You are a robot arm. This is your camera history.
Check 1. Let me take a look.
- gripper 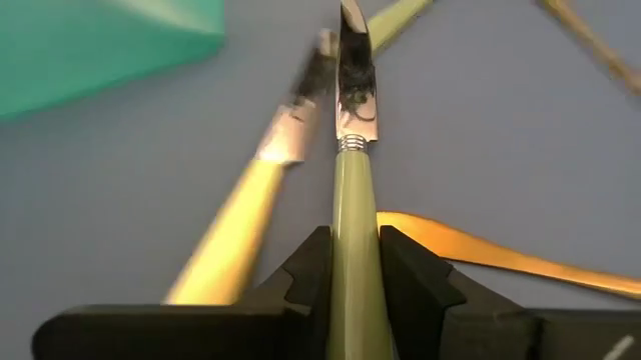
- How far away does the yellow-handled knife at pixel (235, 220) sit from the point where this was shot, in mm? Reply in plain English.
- The camera's distance to the yellow-handled knife at pixel (235, 220) comes out to 110 millimetres.
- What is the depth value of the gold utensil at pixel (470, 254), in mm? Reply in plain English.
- The distance between the lens and the gold utensil at pixel (470, 254) is 111 millimetres.
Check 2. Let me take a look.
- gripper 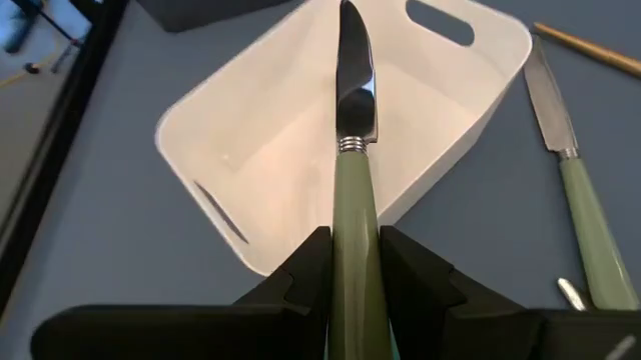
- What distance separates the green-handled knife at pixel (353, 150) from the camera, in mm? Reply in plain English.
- From the viewpoint of this photo, the green-handled knife at pixel (353, 150) is 121 millimetres away.
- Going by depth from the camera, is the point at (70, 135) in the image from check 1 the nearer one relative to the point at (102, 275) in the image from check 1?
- no
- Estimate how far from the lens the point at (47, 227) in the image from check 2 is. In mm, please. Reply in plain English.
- The distance from the camera to the point at (47, 227) in the image from check 2 is 288 millimetres.
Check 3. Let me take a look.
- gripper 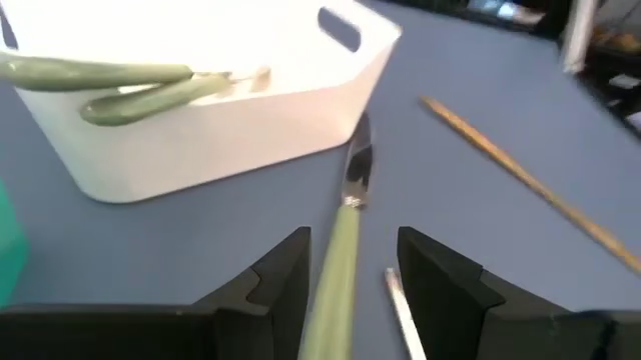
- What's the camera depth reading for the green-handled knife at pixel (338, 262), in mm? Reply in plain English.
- Seen from the camera, the green-handled knife at pixel (338, 262) lies at a depth of 159 millimetres.
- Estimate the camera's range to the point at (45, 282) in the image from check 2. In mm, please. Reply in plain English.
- The range from the camera to the point at (45, 282) in the image from check 2 is 264 millimetres.
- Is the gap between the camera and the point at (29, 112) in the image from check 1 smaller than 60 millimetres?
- no
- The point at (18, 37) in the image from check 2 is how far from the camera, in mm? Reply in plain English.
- The point at (18, 37) in the image from check 2 lies at roughly 2155 millimetres from the camera.
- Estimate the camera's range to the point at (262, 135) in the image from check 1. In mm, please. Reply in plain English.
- Seen from the camera, the point at (262, 135) in the image from check 1 lies at a depth of 143 millimetres.
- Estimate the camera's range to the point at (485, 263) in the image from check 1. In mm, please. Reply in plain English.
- The point at (485, 263) in the image from check 1 lies at roughly 110 millimetres from the camera.
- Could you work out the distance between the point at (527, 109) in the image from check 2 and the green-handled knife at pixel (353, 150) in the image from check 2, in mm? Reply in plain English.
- The vector from the point at (527, 109) in the image from check 2 to the green-handled knife at pixel (353, 150) in the image from check 2 has a length of 194 millimetres.
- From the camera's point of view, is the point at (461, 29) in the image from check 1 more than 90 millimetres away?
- yes
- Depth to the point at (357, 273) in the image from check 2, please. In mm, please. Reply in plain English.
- From the lens, the point at (357, 273) in the image from check 2 is about 90 millimetres away.
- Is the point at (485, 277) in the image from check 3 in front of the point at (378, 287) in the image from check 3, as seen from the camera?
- yes
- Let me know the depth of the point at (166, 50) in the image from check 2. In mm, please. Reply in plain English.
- Seen from the camera, the point at (166, 50) in the image from check 2 lies at a depth of 365 millimetres.
